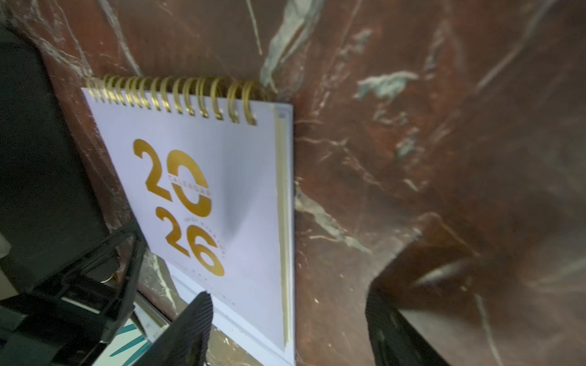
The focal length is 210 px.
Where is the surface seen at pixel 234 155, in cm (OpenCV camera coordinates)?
(-2.6, -1.2, 9.5)

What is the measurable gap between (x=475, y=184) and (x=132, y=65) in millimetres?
170

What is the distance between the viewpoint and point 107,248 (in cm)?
18.7

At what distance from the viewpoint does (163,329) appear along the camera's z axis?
34.2 cm

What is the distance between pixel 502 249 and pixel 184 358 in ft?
0.34

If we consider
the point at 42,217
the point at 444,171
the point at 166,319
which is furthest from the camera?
the point at 166,319

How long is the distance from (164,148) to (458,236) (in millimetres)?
138

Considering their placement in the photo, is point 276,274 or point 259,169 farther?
point 276,274

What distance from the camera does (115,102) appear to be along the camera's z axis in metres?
0.12

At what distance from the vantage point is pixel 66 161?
0.24m

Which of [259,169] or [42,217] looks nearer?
[259,169]

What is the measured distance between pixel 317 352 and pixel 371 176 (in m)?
0.12

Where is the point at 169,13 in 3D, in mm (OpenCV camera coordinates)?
(-55, -70, 92)

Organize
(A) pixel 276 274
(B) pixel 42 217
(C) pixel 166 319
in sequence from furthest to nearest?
(C) pixel 166 319
(B) pixel 42 217
(A) pixel 276 274

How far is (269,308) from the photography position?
14.1 centimetres

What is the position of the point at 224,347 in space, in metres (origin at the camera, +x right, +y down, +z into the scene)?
(-0.079, 0.177, 0.248)

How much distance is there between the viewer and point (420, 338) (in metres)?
0.07

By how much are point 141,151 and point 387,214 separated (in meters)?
0.14

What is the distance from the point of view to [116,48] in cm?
12.4

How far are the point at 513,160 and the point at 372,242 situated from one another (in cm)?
4.8

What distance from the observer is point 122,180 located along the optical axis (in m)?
0.17

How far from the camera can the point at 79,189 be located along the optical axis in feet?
0.87

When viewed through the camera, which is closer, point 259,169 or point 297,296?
point 259,169
